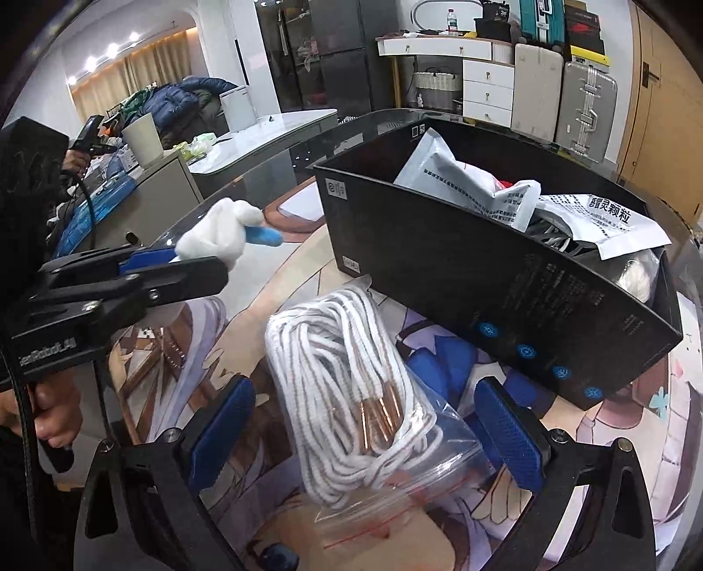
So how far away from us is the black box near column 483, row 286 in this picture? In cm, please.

10.0

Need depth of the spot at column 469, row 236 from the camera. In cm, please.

8.9

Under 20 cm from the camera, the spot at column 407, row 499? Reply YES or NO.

YES

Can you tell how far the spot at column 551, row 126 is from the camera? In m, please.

1.076

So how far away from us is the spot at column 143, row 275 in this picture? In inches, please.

3.4

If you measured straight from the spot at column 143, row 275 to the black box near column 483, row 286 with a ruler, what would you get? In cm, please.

14.4

